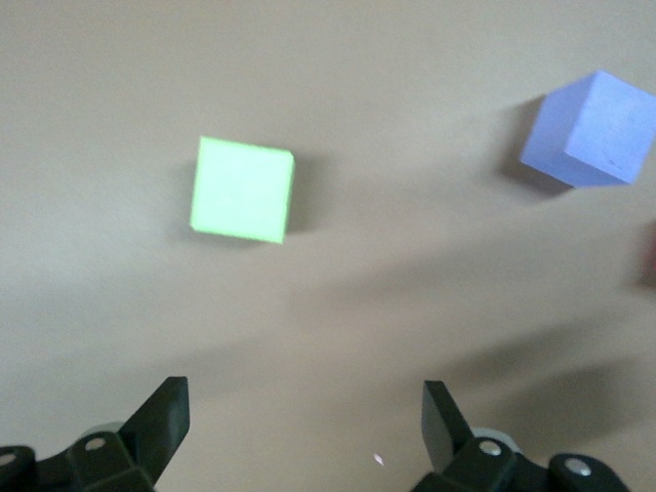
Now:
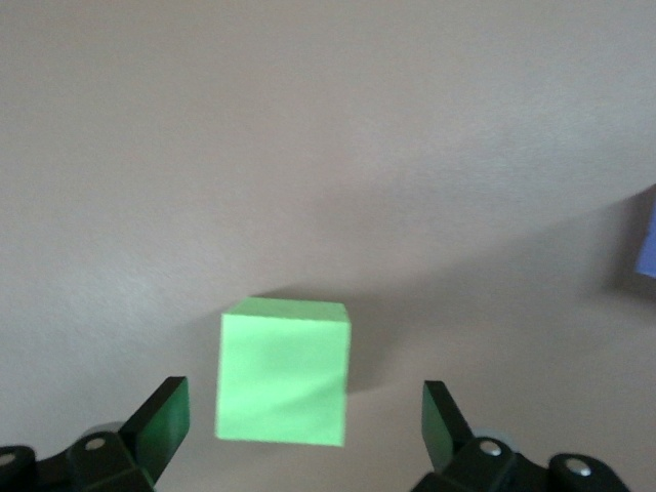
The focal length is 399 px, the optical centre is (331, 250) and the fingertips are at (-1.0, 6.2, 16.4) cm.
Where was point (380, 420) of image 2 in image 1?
[317, 257]
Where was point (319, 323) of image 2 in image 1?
[271, 153]
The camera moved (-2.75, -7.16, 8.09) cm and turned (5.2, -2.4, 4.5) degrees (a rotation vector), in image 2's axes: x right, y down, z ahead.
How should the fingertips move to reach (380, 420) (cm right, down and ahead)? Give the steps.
Match in image 1: (317, 257)
Lens distortion: small
Without the rotation = (317, 257) rotated by (-5.2, 2.4, -4.5) degrees = (336, 294)
Disparity in y = 294 - 420 = -126 px
Pixels from centre = 294 - 250 = 44 px
Depth = (focal length · move down - pixels from centre · move ahead) / disparity = (399 · (-7.16) - 44 · 8.09) / (-126) = (-2856.84 - 355.96) / (-126) = -3212.8 / (-126) = 25.5 cm
Right of the camera = (x - centre x) · depth / focal length = (380 - 331) · 25.5 / 399 = 3.1 cm
Down from the camera = (y - centre y) · depth / focal length = (420 - 250) · 25.5 / 399 = 10.9 cm
Offset = (right, down, depth) - fingertips = (3.1, 10.9, 25.5) - (-1.0, 6.2, 16.4) = (4.1, 4.7, 9.1) cm
Would the fingertips close on that exact spot? no
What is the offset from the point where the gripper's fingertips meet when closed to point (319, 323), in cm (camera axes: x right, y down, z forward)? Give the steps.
Match in image 1: (271, 153)
Lens distortion: small
Without the rotation = (271, 153) rotated by (-5.2, 2.4, -4.5) degrees = (283, 195)
Disparity in y = 195 - 323 = -128 px
Pixels from centre = 195 - 250 = -55 px
Depth = (focal length · move down - pixels from centre · move ahead) / disparity = (399 · (-7.16) - (-55) · 8.09) / (-128) = (-2856.84 - (-444.95)) / (-128) = -2411.89 / (-128) = 18.8 cm
Right of the camera = (x - centre x) · depth / focal length = (319 - 331) · 18.8 / 399 = -0.6 cm
Down from the camera = (y - centre y) · depth / focal length = (323 - 250) · 18.8 / 399 = 3.4 cm
Offset = (right, down, depth) - fingertips = (-0.6, 3.4, 18.8) - (-1.0, 6.2, 16.4) = (0.4, -2.8, 2.4) cm
Would the fingertips close on that exact spot? no
